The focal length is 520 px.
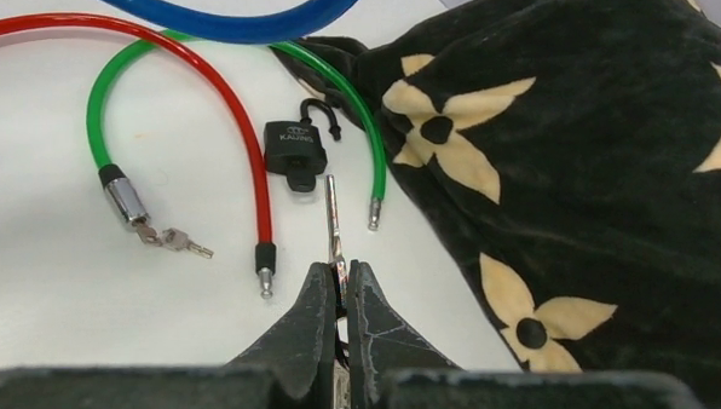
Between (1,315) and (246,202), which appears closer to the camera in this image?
(1,315)

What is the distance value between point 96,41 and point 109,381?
22.07 inches

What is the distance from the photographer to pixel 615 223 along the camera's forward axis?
398 millimetres

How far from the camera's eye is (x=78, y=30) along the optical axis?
1.670 feet

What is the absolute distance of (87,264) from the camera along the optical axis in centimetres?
38.0

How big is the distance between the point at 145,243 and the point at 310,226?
138 mm

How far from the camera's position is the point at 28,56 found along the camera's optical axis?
47.1 centimetres

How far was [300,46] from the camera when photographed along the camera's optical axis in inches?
22.81

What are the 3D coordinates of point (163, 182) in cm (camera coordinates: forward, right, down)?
(44.2, -16.8, -1.9)

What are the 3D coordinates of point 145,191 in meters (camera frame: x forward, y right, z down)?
(0.431, -0.179, -0.010)

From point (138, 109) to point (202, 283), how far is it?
186 millimetres

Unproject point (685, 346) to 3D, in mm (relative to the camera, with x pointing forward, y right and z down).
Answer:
(376, 233, 102)

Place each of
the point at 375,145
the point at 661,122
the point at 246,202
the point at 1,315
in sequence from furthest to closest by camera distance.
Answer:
the point at 375,145, the point at 246,202, the point at 661,122, the point at 1,315

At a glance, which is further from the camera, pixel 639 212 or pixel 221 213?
pixel 221 213

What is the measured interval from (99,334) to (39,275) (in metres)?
0.063

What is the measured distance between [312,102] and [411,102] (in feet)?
0.415

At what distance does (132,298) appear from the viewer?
1.236 ft

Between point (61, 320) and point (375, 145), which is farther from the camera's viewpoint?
point (375, 145)

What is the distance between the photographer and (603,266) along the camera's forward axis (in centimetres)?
40.8

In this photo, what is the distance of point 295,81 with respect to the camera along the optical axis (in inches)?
22.48

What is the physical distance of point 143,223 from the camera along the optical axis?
1.328 feet

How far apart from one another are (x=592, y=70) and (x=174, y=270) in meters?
0.366

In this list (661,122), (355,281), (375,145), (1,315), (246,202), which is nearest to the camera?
(355,281)
